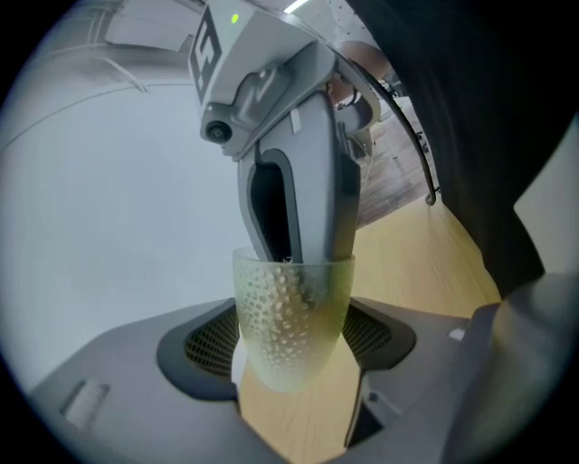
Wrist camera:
Q1. Measure how far the spot at (395, 167) and the spot at (169, 252) are from each other. Use inches.
A1. around 87.2 in

Q2. For the spot at (403, 193) and the spot at (315, 127), which is farther from the camera?
A2. the spot at (403, 193)

Q3. Checking: how far is the spot at (384, 129) from my camera right now in inches?
A3. around 22.6 in

Q4. Could you check which is nearer to the camera, the spot at (395, 167) or the spot at (169, 252)?
A4. the spot at (169, 252)

